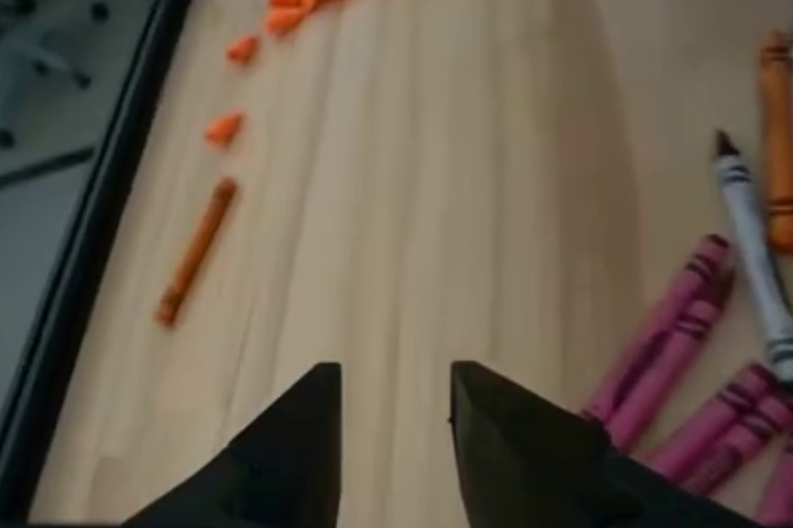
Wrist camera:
What's the sideways correction so the jaws line up with the orange wax crayon near (773, 61) (cm)? Return JSON. Count right as positive.
Answer:
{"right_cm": 13.3}
Determine the vertical component, in the gripper camera image, of the orange wax crayon near (773, 61)'s offset from the gripper's pointing line. (Unit: cm) Return JSON. Use signs: + is down.
Answer:
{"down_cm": -5.1}
Is the gripper going to be short of the orange wax crayon near (773, 61) even after moving 21 cm in the direction it points? Return JSON.
Answer:
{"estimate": false}
